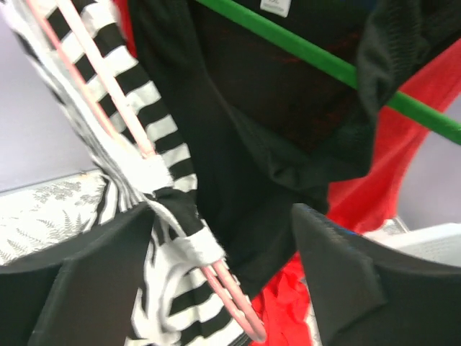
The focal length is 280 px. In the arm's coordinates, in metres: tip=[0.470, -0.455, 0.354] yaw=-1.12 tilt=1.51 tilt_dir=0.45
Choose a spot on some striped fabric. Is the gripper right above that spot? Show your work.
Striped fabric: at (197, 315)
Going straight down, the gripper lands at: (198, 301)
Offset right in the picture ≈ 0.001 m
Offset up in the picture ≈ -0.013 m
Picture right, in the arm's axes = (cos(yaw), sin(yaw)) = (cos(-1.12), sin(-1.12)) = (0.436, -0.900)
Picture up, in the arm's axes = (-sin(yaw), cos(yaw)) = (0.900, 0.436)
Move = offset right × picture right + offset up × picture up = 0.001 × (0.436, -0.900) + (-0.013) × (0.900, 0.436) = (-0.011, -0.007) m
Target = tip + move = (0.470, -0.455) + (-0.011, -0.007) = (0.459, -0.462) m
Length of the move = √((-0.011)² + (-0.007)²) = 0.013 m
Lined up (within 0.02 m)? 0.013 < 0.02, so yes
